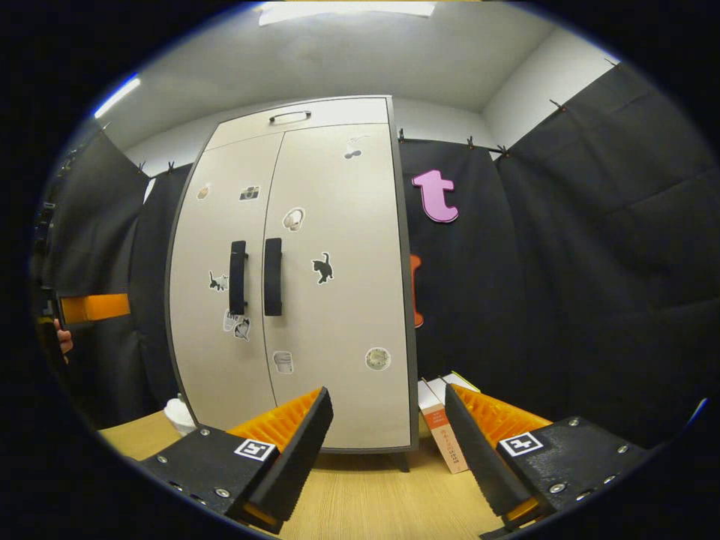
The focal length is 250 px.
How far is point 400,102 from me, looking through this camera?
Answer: Approximately 1.536 m.
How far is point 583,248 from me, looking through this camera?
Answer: Approximately 0.512 m.
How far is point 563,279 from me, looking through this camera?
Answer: Approximately 0.602 m.
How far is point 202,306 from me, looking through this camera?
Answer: Approximately 0.402 m.
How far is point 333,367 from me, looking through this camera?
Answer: Approximately 0.370 m.
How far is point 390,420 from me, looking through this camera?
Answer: Approximately 0.351 m.
